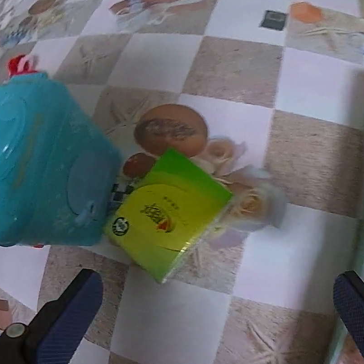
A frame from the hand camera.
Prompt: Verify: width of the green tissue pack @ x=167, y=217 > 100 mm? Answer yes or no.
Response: No

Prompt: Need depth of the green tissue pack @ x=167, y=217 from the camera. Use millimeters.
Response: 145

